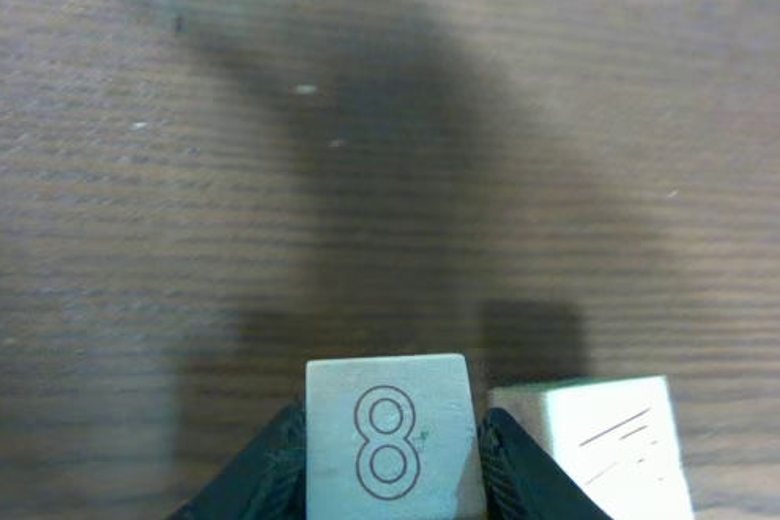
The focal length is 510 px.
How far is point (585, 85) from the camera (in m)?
0.165
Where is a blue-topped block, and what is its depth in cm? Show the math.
Location: (391, 424)
Edges: (308, 449), (475, 440)
Apparent span = √((475 − 308)² + (449 − 440)²) = 167 px
Physical span ≈ 2.9 cm
Depth = focal length × physical span / apparent span = 510 × 2.9 / 167 = 8.9 cm
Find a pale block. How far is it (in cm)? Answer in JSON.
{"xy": [601, 424], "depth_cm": 10.8}
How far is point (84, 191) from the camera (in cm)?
12.3
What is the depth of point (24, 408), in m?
0.110
